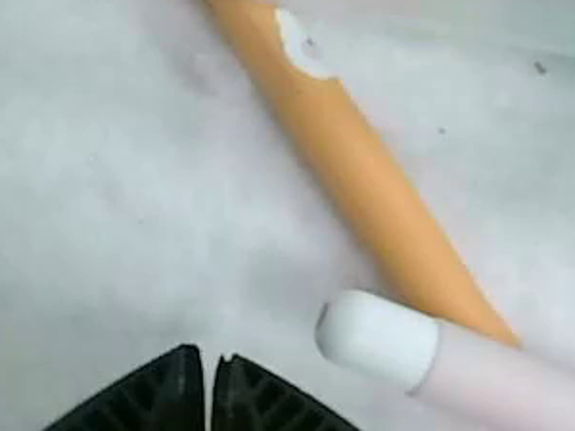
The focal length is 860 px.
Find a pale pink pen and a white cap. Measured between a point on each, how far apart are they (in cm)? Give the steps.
Pale pink pen: pixel (449, 366), depth ≈ 14.3 cm
White cap: pixel (372, 336), depth ≈ 14.0 cm
Offset across the image ≈ 1.4 cm
Depth offset = 14.3 - 14.0 = 0.3 cm
Distance = √(offset across the image² + depth offset²) = √(1.4² + 0.3²) = 1.4 cm
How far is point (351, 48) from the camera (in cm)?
16.3
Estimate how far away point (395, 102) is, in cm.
16.4
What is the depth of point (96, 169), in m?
0.161
